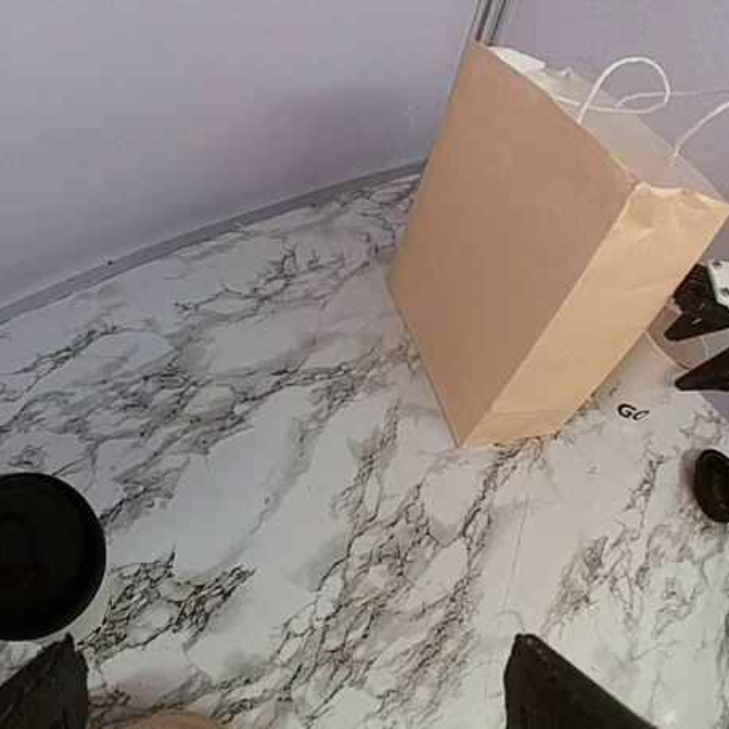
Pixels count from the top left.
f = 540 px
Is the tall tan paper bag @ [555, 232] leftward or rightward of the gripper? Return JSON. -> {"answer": "right"}
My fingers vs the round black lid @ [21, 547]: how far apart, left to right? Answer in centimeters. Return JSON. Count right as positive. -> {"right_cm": -12.9}
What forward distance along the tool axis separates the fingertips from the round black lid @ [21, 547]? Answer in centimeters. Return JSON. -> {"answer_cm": 11.5}
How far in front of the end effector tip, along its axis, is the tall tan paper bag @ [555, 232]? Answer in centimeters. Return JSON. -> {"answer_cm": 25.8}
